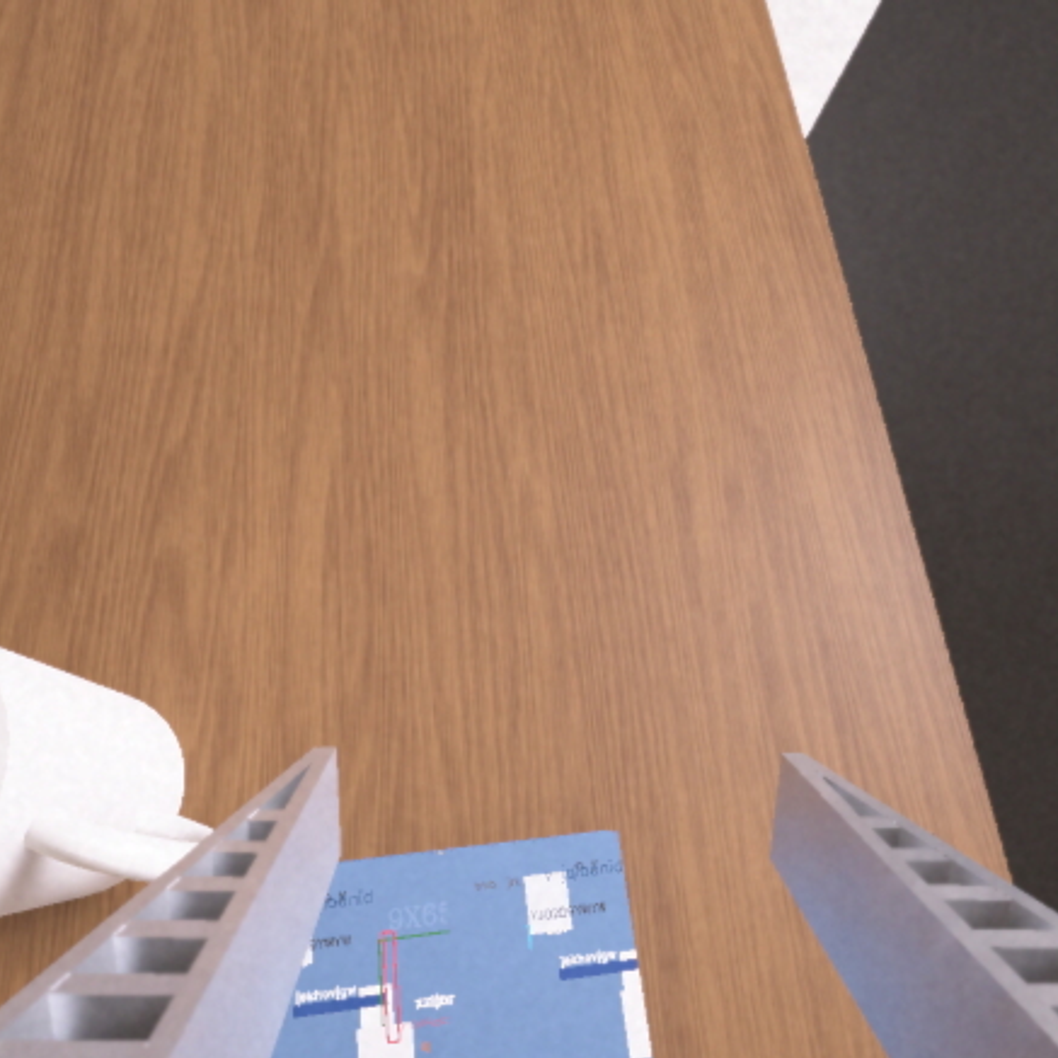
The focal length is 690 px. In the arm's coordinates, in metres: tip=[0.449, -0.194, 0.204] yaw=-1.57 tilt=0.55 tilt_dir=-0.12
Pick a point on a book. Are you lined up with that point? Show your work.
Book: at (468, 1013)
Spot straight below the gripper: (487, 809)
Error right in the picture ≈ -0.007 m
Error up in the picture ≈ -0.062 m
Picture right, in the arm's axes = (cos(yaw), sin(yaw)) = (cos(-1.57), sin(-1.57)) = (0.001, -1.000)
Picture up, in the arm's axes = (-sin(yaw), cos(yaw)) = (1.000, 0.001)
Move = error right * picture right + error up * picture up = -0.007 * (0.001, -1.000) + (-0.062) * (1.000, 0.001) = (-0.062, 0.007) m
Goal = tip + move = (0.449, -0.194) + (-0.062, 0.007) = (0.387, -0.187) m
Length of the move = sqrt((-0.062)^2 + 0.007^2) = 0.062 m
Lined up (within 0.02 m)? 0.062 >= 0.02, so no
